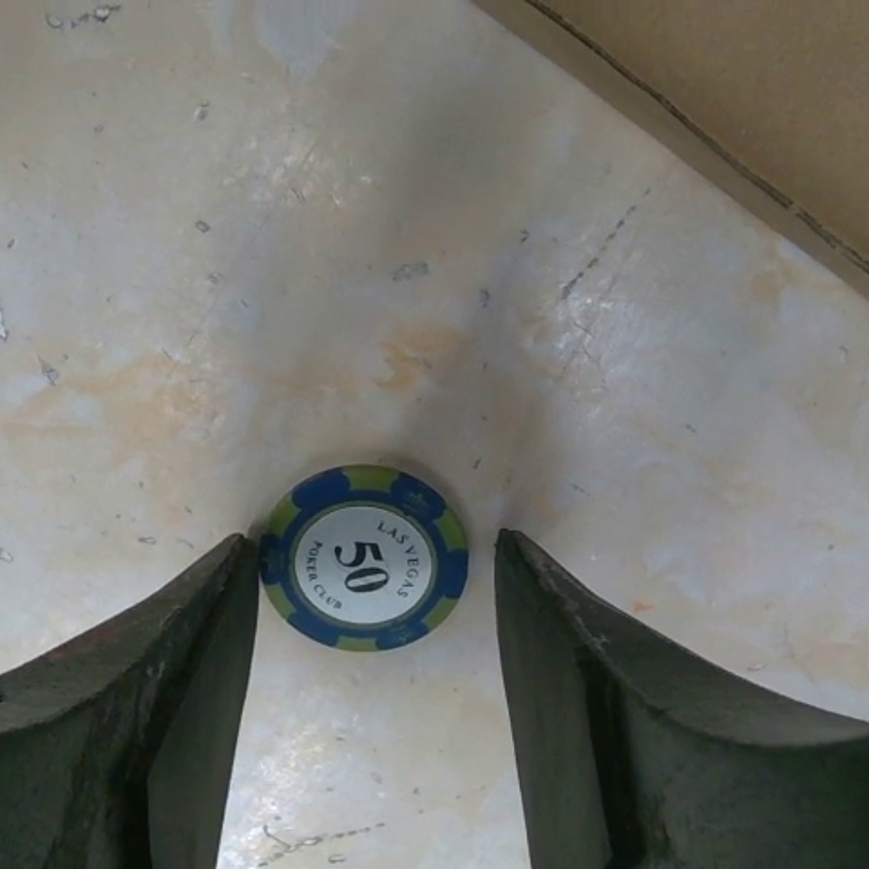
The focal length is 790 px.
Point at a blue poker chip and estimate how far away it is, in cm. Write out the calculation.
Location: (361, 544)
Endpoints: (363, 466), (363, 650)
Apparent size = 650 - 466 = 184 px
Actual size ≈ 3.6 cm
Distance from the camera = focal length * actual size / apparent size = 790 * 3.6 / 184 = 15.5 cm
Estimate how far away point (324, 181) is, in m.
0.13
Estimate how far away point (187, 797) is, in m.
0.09
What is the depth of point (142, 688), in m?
0.08
